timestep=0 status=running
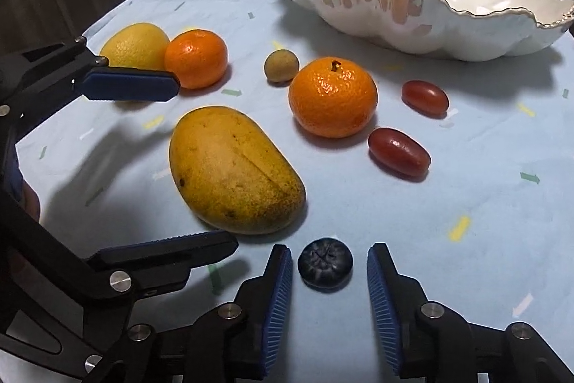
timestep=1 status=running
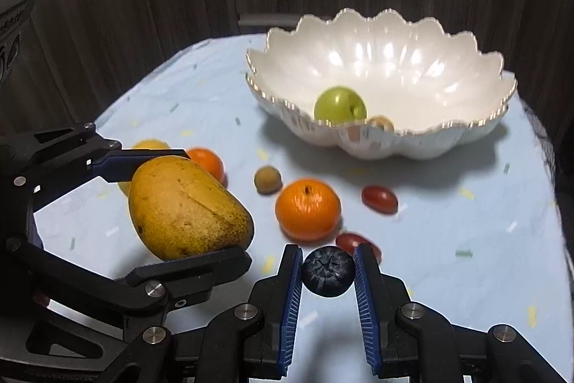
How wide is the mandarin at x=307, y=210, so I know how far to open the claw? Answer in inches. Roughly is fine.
2 inches
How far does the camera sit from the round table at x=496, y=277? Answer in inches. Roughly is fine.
7 inches
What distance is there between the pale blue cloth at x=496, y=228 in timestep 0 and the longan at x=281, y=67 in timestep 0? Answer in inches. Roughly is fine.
6 inches
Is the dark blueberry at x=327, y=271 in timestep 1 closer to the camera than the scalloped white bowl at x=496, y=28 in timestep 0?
Yep
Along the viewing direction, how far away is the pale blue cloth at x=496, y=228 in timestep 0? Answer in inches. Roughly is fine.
5 inches
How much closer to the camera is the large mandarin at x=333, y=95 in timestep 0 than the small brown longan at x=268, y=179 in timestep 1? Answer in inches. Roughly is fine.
4 inches
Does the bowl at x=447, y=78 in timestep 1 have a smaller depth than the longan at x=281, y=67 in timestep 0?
Nope
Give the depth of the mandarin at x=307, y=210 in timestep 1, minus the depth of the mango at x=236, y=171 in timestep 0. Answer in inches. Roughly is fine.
3 inches
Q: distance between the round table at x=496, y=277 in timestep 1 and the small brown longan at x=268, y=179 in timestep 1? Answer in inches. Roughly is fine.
8 inches
